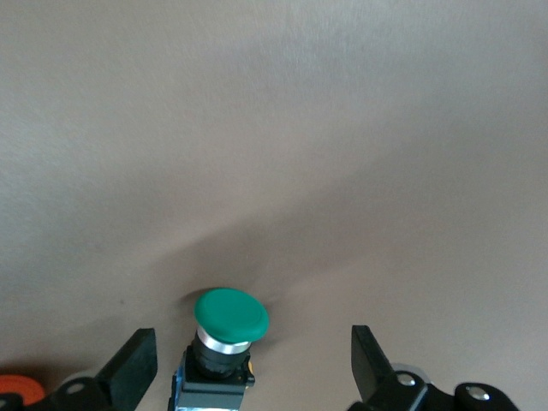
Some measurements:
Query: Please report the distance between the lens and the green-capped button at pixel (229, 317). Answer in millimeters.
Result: 165 millimeters
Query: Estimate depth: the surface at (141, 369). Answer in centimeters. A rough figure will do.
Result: 13 centimeters
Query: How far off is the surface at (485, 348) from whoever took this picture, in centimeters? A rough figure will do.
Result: 25 centimeters
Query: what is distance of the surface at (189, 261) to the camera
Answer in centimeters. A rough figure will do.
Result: 18 centimeters
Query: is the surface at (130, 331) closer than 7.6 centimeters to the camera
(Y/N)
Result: N
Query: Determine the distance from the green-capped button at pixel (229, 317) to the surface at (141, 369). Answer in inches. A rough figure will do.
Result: 2 inches
